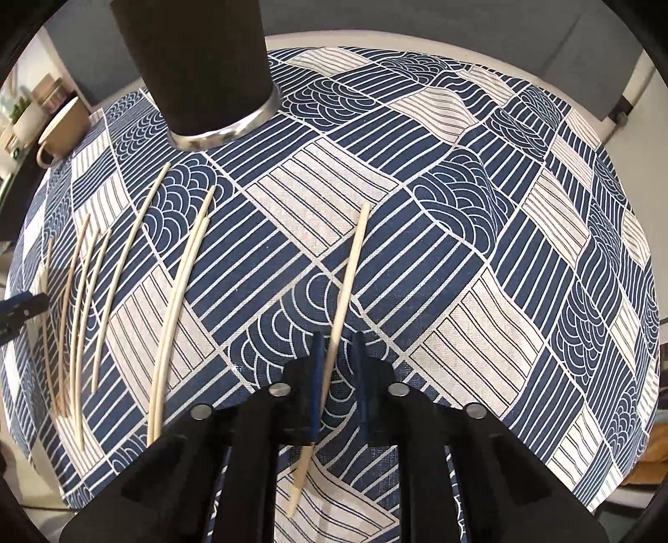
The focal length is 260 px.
Out of the spot at pixel (164, 90) and the spot at pixel (127, 171), which one is the farther away? Reply in plain English.
The spot at pixel (127, 171) is deeper.
Measure how much further back the spot at pixel (476, 123) is relative to the spot at pixel (256, 417). Reply in plain English.
Something like 12.3 cm.
Is the spot at pixel (434, 300) further back in the scene than the spot at pixel (332, 73)? Write 1 for yes and 0 for no.
0
What is the distance between the camera and the spot at pixel (326, 57)? Reply in plain English.
22.7 cm.
Give an estimate of the distance between the spot at pixel (164, 90) and the spot at pixel (434, 300). Reply in plain English.
roughly 23.7 cm
How much distance lies between the spot at pixel (476, 123) and the spot at pixel (127, 171), point to point? Reply in plain English.
Roughly 34.5 cm.
Distance of the spot at pixel (332, 73) relative to the spot at pixel (256, 417)? Reply in plain English.
29.9 cm or so.
